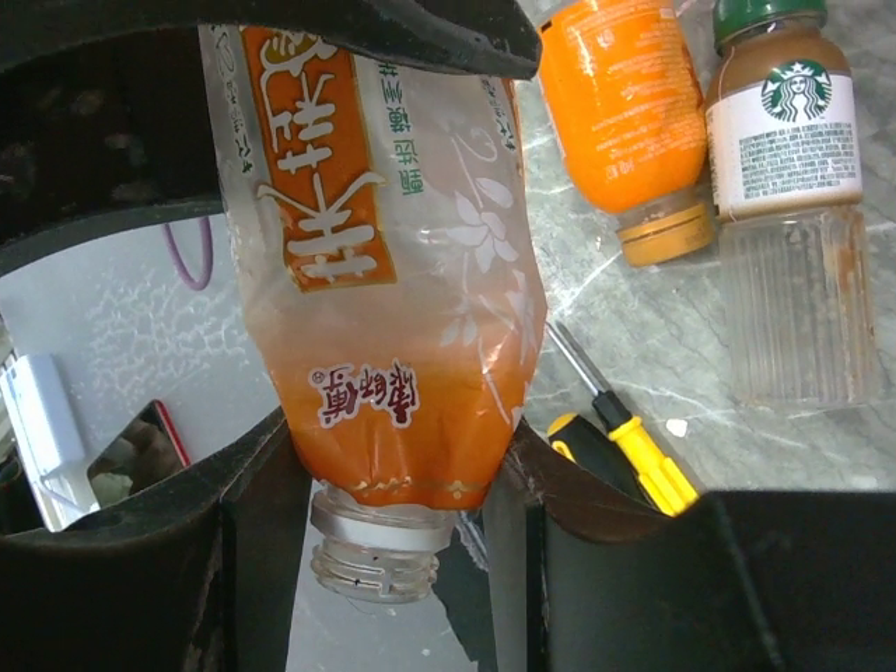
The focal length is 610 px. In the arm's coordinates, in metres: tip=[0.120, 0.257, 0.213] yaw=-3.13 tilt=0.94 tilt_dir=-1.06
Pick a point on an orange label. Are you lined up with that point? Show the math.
Orange label: at (324, 181)
Spot straight below the gripper: (625, 342)
Gap right in the image: about 0.011 m, after correcting for the viewing angle (in raw pixels, the point is left of the landing spot)
Gap up in the image: about 0.049 m
Image right, in the arm's axes = (cos(yaw), sin(yaw)) = (cos(-3.13), sin(-3.13)) = (-1.000, -0.012)
Image up, in the arm's axes = (-sin(yaw), cos(yaw)) = (0.012, -1.000)
Move = gap right * image right + gap up * image up = 0.011 * (-1.000, -0.012) + 0.049 * (0.012, -1.000) = (-0.010, -0.049) m
New position = tip + move = (0.120, 0.257) + (-0.010, -0.049) = (0.110, 0.208) m
Length of the move = sqrt((-0.010)^2 + (-0.049)^2) = 0.050 m
Lined up (within 0.02 m)? 0.050 >= 0.02, so no
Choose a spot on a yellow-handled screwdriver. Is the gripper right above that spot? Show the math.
Yellow-handled screwdriver: at (671, 490)
Spot straight below the gripper: (625, 342)
Gap right in the image: about 0.028 m
Gap up in the image: about -0.071 m
Image right, in the arm's axes = (cos(yaw), sin(yaw)) = (cos(-3.13), sin(-3.13)) = (-1.000, -0.012)
Image up, in the arm's axes = (-sin(yaw), cos(yaw)) = (0.012, -1.000)
Move = gap right * image right + gap up * image up = 0.028 * (-1.000, -0.012) + (-0.071) * (0.012, -1.000) = (-0.029, 0.071) m
New position = tip + move = (0.120, 0.257) + (-0.029, 0.071) = (0.091, 0.328) m
Length of the move = sqrt((-0.029)^2 + 0.071^2) = 0.077 m
Lined up (within 0.02 m)? 0.077 >= 0.02, so no
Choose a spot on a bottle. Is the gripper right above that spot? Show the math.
Bottle: at (786, 164)
Spot straight below the gripper: (625, 342)
Gap right in the image: about 0.072 m
Gap up in the image: about 0.075 m
Image right, in the arm's axes = (cos(yaw), sin(yaw)) = (cos(-3.13), sin(-3.13)) = (-1.000, -0.012)
Image up, in the arm's axes = (-sin(yaw), cos(yaw)) = (0.012, -1.000)
Move = gap right * image right + gap up * image up = 0.072 * (-1.000, -0.012) + 0.075 * (0.012, -1.000) = (-0.071, -0.076) m
New position = tip + move = (0.120, 0.257) + (-0.071, -0.076) = (0.049, 0.181) m
Length of the move = sqrt((-0.071)^2 + (-0.076)^2) = 0.104 m
Lined up (within 0.02 m)? 0.104 >= 0.02, so no
